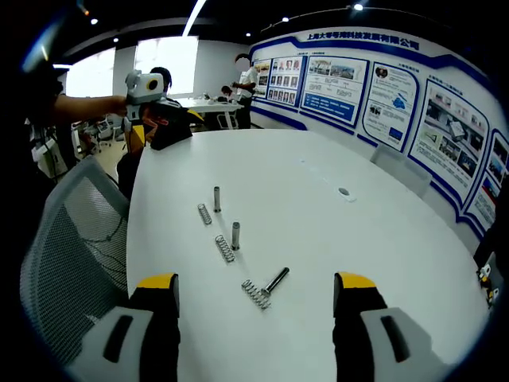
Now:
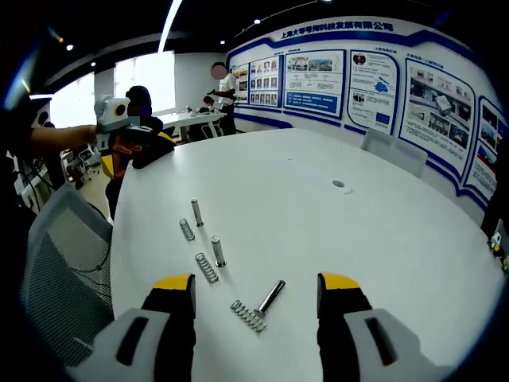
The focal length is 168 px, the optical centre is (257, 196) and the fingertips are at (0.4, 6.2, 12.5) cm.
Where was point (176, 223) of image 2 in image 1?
[194, 206]
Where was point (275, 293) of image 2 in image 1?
[280, 277]
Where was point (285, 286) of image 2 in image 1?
[288, 273]
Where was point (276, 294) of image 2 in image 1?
[281, 278]
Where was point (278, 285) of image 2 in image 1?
[283, 271]
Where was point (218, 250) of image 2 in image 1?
[236, 235]
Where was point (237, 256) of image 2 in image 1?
[250, 242]
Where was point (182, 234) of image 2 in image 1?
[200, 217]
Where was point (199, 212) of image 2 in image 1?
[218, 198]
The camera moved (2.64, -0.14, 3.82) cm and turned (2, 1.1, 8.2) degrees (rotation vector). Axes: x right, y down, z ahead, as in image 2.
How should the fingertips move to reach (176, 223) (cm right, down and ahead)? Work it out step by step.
Same point in image 1: (194, 206)
Lens distortion: too large to triangulate
Depth ~ 31.0 cm
Right of the camera ~ -16.5 cm
Down from the camera ~ 5.4 cm
Offset = (right, down, depth) - fingertips = (-16.5, 5.4, 31.0) - (0.4, 6.2, 12.5) = (-16.9, -0.8, 18.5) cm
Between the fingers? no
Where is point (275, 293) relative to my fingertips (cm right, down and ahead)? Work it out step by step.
Same point in image 1: (280, 277)
Lens distortion: too large to triangulate
Depth ~ 19.3 cm
Right of the camera ~ 2.4 cm
Down from the camera ~ 12.6 cm
Offset = (right, down, depth) - fingertips = (2.4, 12.6, 19.3) - (0.4, 6.2, 12.5) = (2.0, 6.4, 6.8) cm
Between the fingers? no
